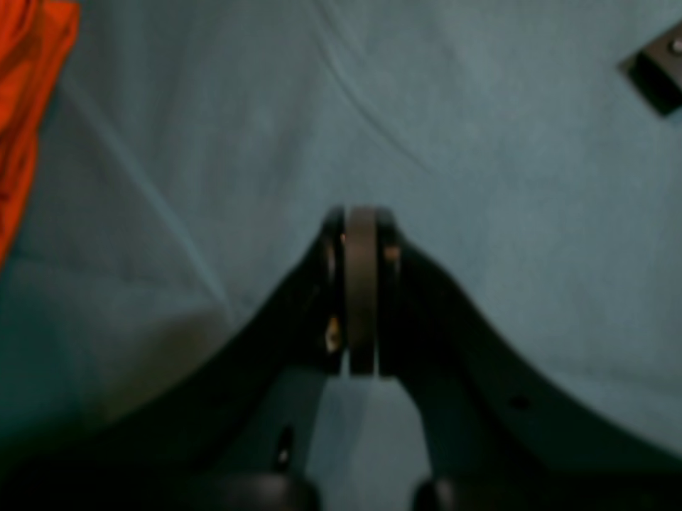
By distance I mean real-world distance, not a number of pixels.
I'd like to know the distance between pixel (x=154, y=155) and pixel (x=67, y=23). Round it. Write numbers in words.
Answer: eleven centimetres
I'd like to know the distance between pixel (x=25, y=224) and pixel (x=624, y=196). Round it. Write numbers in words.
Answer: thirty-three centimetres
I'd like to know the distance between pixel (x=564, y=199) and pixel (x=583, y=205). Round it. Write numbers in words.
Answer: one centimetre
